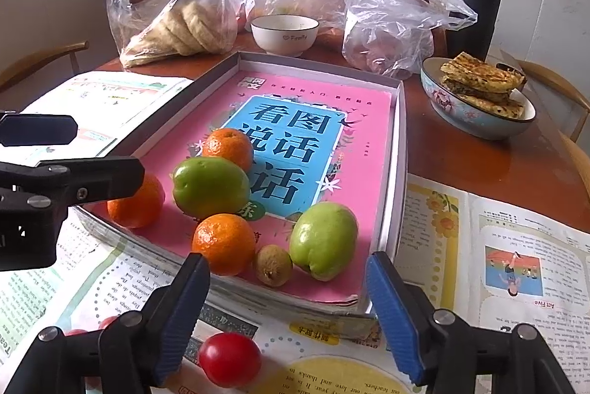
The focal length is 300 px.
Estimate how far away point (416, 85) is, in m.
0.433
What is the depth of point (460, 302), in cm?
17.8
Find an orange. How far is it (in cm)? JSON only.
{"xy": [222, 242], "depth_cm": 16.4}
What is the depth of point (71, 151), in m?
0.282
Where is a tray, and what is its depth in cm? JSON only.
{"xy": [399, 179], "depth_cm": 22.0}
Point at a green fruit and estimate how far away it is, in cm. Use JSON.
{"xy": [322, 240], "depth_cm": 16.1}
